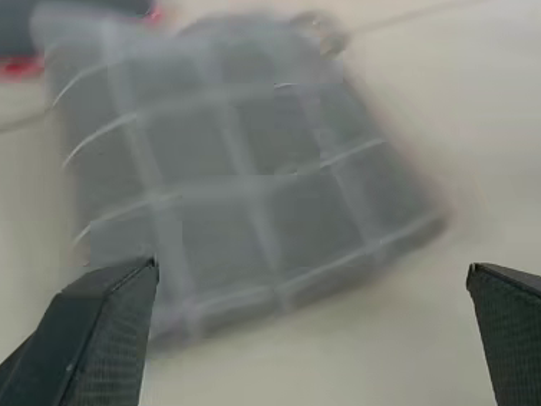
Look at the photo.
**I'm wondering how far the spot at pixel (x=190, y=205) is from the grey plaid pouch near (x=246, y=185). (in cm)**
2.3

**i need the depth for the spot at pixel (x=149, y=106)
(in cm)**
23.0

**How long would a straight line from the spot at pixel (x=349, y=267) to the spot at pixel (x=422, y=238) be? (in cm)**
3.5

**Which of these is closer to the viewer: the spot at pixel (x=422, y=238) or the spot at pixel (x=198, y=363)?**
spot at pixel (x=198, y=363)

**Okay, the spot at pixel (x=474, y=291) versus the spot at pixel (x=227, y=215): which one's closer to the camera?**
spot at pixel (x=474, y=291)

